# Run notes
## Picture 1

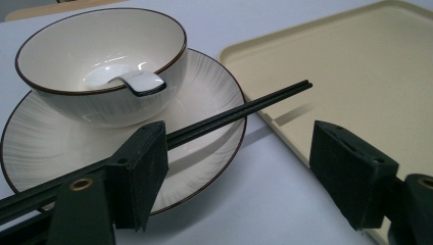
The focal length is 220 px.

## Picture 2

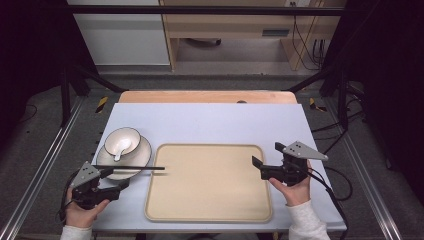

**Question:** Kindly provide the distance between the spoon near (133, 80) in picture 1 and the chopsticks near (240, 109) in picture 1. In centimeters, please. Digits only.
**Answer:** 8.3

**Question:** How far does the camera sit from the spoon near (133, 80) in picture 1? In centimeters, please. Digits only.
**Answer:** 11.6

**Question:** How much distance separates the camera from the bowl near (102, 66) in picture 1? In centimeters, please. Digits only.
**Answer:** 20.1

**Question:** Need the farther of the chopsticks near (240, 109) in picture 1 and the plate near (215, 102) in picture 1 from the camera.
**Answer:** plate

